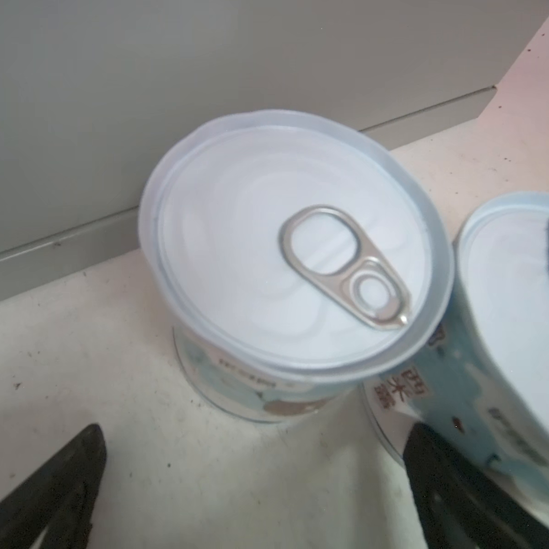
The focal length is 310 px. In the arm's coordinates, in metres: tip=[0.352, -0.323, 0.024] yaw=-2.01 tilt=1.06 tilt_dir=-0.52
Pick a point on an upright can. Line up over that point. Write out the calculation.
Upright can: pixel (288, 256)
Where the gripper would land: (248, 450)
Offset right in the image ≈ 0.002 m
Offset up in the image ≈ 0.033 m
Image right, in the arm's axes = (cos(yaw), sin(yaw)) = (cos(-2.01), sin(-2.01)) = (-0.425, -0.905)
Image up, in the arm's axes = (-sin(yaw), cos(yaw)) = (0.905, -0.425)
Move = offset right × image right + offset up × image up = 0.002 × (-0.425, -0.905) + 0.033 × (0.905, -0.425) = (0.029, -0.016) m
Goal = tip + move = (0.352, -0.323) + (0.029, -0.016) = (0.381, -0.339) m
Distance to move = √(0.029² + (-0.016)²) = 0.033 m
Lined up before moving (within 0.02 m)? 0.033 ≥ 0.02, so no
